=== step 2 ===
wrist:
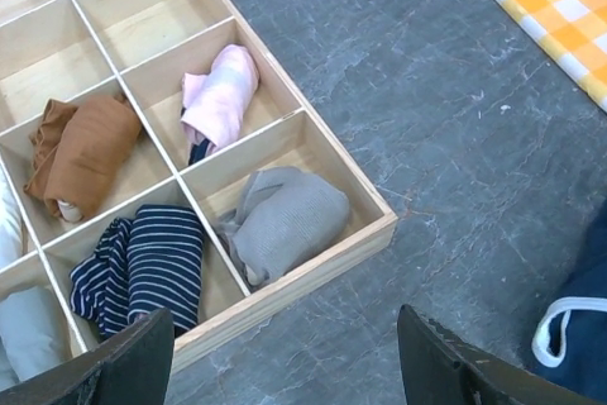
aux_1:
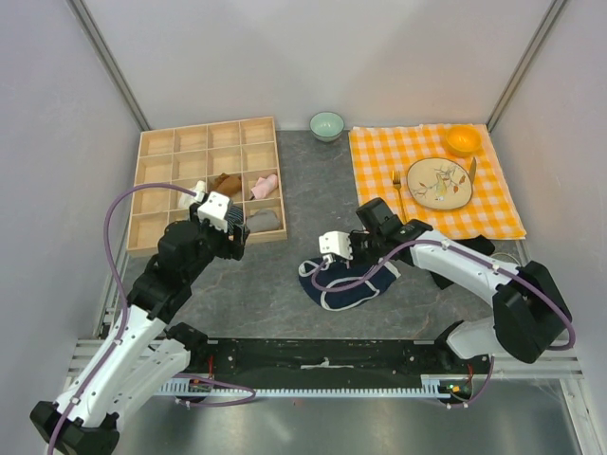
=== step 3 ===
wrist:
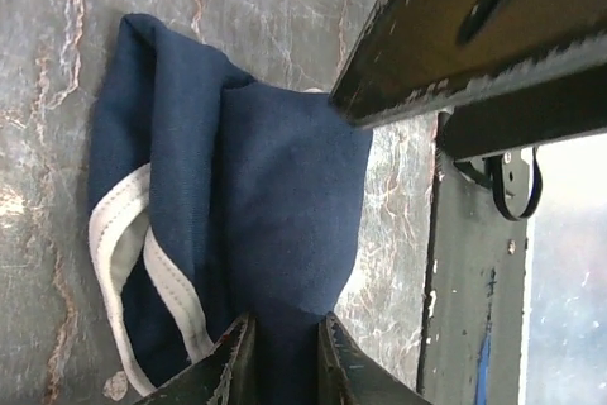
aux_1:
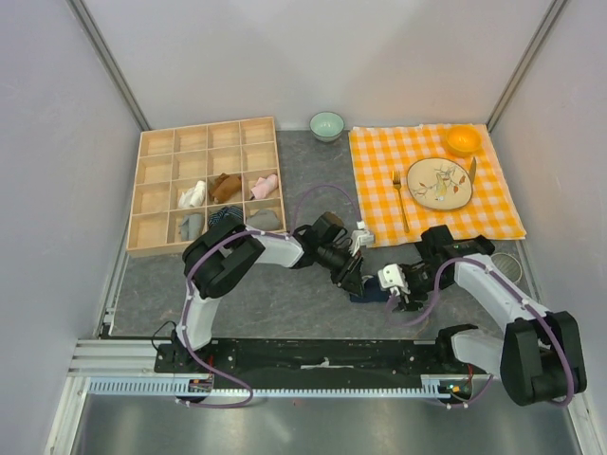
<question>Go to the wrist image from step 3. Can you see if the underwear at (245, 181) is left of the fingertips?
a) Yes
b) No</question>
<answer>a) Yes</answer>
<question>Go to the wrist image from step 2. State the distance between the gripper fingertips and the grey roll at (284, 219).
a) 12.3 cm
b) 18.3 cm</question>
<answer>b) 18.3 cm</answer>
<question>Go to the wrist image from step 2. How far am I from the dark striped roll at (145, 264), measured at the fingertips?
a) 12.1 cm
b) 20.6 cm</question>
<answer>b) 20.6 cm</answer>
